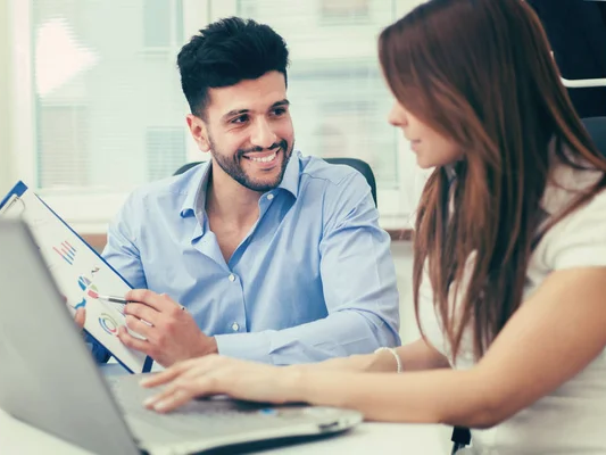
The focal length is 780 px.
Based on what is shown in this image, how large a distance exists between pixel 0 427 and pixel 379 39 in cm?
61

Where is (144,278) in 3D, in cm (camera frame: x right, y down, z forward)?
(-35, 11, 172)

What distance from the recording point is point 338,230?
5.24ft

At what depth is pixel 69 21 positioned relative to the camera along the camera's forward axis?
2.78 meters

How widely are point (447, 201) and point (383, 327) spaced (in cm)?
46

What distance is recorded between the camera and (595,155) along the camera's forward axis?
89 centimetres

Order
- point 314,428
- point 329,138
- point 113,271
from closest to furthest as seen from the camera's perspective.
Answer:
point 314,428 → point 113,271 → point 329,138

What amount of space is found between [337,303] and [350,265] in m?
0.08

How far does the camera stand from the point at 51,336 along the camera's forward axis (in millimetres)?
614

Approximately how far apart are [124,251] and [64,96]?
1302 mm

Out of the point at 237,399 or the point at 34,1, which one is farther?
the point at 34,1

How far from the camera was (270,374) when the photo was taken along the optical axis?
773 millimetres

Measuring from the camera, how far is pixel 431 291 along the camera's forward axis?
1.03m

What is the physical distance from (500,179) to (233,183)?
969 mm

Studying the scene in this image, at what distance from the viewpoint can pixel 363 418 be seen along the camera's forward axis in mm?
747

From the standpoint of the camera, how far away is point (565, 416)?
0.85 metres

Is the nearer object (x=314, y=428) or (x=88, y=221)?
(x=314, y=428)

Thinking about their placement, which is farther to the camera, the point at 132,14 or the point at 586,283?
the point at 132,14

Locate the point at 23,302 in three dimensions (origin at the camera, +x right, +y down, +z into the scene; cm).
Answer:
(-22, 6, 62)

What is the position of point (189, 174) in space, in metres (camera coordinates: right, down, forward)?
(-0.26, -0.12, 1.80)

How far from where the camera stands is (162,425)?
688mm

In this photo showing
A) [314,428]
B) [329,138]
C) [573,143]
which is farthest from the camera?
[329,138]

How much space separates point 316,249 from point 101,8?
1.57 m
